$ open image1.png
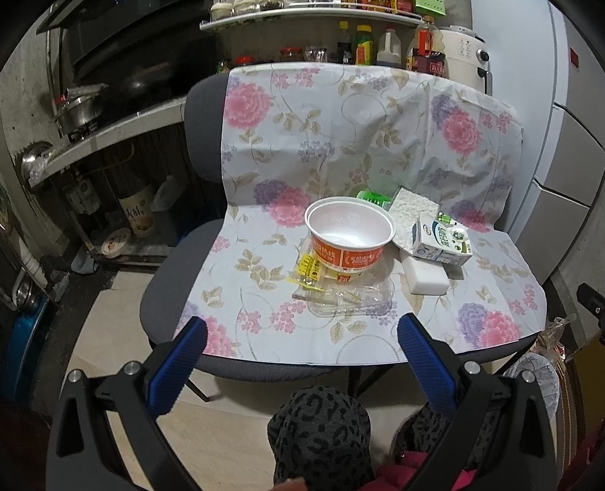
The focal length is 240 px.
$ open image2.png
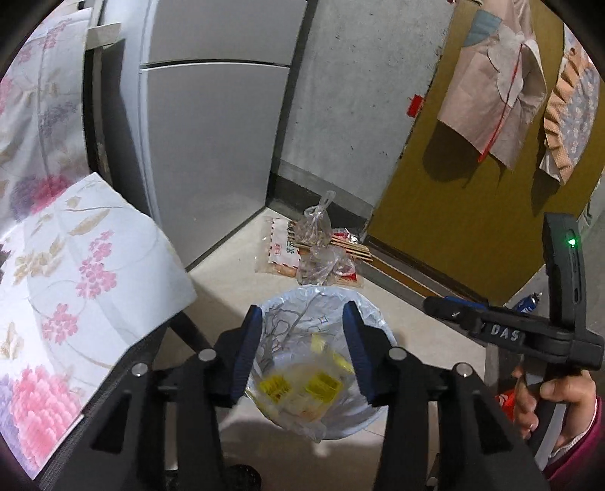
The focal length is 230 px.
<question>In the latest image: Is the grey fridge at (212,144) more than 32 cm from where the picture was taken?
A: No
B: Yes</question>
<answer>B</answer>
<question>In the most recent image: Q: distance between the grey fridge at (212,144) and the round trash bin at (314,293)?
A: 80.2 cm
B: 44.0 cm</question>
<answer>B</answer>
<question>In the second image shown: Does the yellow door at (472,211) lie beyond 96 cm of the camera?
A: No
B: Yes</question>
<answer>A</answer>
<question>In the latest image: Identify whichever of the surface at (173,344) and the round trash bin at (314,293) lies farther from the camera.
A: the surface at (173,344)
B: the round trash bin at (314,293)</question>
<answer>A</answer>
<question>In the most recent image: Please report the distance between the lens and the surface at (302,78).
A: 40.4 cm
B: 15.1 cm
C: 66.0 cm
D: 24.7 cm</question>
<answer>C</answer>
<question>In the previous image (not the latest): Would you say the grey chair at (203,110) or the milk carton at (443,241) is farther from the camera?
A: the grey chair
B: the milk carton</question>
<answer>A</answer>
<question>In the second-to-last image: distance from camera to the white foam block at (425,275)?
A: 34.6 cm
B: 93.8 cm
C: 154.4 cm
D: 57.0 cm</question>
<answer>A</answer>
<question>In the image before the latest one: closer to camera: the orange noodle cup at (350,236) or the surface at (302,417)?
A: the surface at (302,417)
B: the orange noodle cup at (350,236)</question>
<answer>A</answer>
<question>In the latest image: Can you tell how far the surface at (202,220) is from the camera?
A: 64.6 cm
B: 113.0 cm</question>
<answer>A</answer>
